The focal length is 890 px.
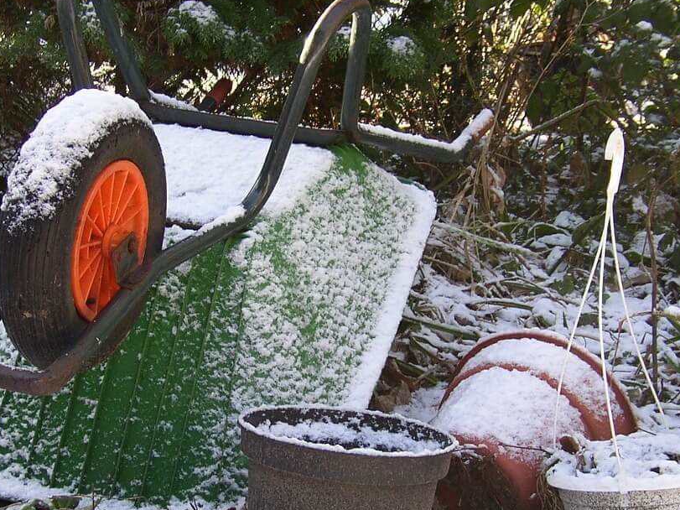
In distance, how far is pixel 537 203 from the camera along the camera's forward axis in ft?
12.0

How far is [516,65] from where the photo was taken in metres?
3.52

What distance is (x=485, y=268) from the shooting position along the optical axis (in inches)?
123

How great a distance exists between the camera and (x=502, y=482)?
175cm

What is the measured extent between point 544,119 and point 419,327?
1.41 m

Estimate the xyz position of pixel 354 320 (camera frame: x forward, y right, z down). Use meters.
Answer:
(1.87, 0.03, 0.14)

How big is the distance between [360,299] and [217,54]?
1.14 metres

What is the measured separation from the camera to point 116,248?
1428mm

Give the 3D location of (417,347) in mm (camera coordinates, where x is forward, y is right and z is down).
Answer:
(2535, 222, 264)

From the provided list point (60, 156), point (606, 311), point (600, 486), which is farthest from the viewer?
point (606, 311)

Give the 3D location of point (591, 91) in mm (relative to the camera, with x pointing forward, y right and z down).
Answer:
(3600, 1002, -649)

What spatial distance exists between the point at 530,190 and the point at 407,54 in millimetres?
1226

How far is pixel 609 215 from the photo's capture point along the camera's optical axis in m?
1.57

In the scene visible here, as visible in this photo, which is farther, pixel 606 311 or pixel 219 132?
pixel 606 311

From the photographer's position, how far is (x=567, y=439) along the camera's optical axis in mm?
1739

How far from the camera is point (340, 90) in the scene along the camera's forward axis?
9.94 ft

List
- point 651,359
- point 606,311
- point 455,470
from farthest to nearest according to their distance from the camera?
1. point 606,311
2. point 651,359
3. point 455,470

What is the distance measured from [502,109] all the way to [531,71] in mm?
185

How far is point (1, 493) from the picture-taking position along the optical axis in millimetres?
1587

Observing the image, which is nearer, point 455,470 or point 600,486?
point 600,486

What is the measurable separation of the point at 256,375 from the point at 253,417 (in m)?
0.21

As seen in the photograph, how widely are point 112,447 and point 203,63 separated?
1579 mm

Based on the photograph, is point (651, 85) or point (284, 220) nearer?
point (284, 220)
